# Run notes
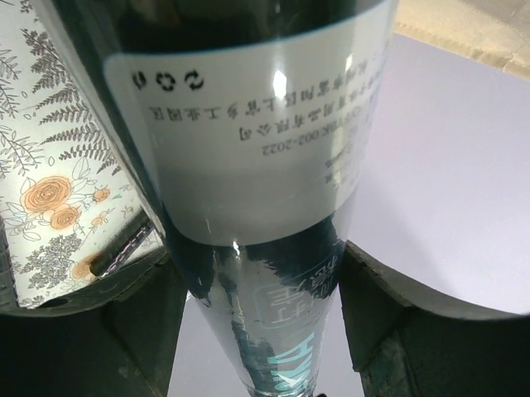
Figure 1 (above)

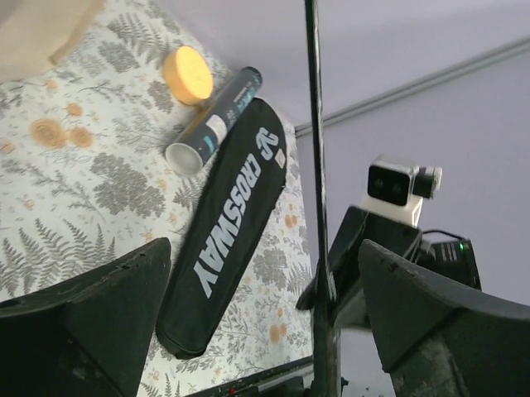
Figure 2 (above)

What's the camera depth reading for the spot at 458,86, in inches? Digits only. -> 35.0
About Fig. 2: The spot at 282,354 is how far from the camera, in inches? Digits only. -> 27.9
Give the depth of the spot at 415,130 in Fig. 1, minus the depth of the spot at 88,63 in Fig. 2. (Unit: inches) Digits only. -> 7.5
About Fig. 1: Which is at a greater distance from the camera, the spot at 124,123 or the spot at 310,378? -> spot at 310,378
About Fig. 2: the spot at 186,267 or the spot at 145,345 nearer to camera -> spot at 145,345
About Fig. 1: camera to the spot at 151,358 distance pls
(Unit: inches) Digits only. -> 3.7
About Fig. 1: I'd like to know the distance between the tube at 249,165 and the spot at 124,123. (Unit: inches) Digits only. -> 1.1
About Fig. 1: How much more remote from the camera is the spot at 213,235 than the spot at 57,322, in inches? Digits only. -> 1.3
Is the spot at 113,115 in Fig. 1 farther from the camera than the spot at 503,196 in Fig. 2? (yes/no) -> No.
